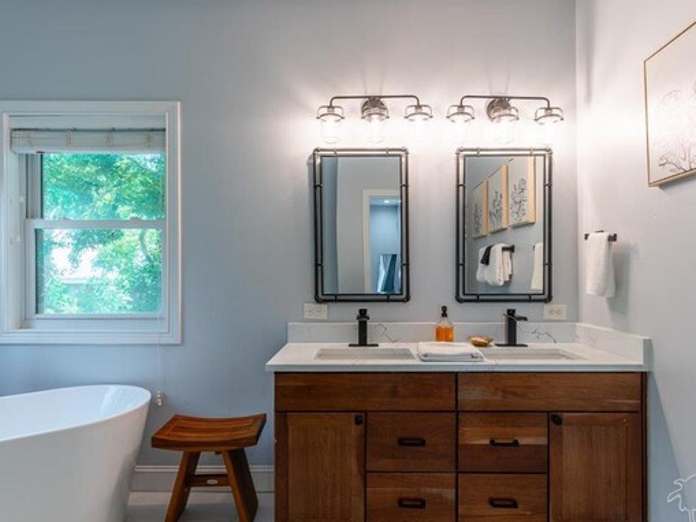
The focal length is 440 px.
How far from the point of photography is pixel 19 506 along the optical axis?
5.48 feet

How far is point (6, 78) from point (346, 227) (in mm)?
2046

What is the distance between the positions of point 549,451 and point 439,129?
1.65 m

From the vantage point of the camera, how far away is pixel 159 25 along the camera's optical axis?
244 cm

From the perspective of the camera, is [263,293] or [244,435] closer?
[244,435]

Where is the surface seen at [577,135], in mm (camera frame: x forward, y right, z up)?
(2340, 1253, 681)

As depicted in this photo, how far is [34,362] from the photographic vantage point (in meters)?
2.45

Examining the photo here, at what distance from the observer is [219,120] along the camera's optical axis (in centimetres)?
242

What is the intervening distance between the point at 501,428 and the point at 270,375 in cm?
122

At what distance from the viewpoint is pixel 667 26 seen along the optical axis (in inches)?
64.2

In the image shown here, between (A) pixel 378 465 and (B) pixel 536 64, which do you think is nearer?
(A) pixel 378 465

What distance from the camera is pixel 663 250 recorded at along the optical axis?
166cm

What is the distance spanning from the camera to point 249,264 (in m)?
2.40

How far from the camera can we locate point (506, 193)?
7.63 feet

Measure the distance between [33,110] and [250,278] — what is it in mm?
1502

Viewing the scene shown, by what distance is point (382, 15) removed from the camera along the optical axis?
2.39m

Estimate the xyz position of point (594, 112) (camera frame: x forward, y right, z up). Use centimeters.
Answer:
(219, 125, 75)

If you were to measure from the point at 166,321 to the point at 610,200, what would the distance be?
2367 mm

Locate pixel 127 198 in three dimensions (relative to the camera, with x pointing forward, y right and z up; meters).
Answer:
(2.61, -1.29, 0.37)

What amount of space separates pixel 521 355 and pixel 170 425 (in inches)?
69.6

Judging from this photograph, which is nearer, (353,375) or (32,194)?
(353,375)
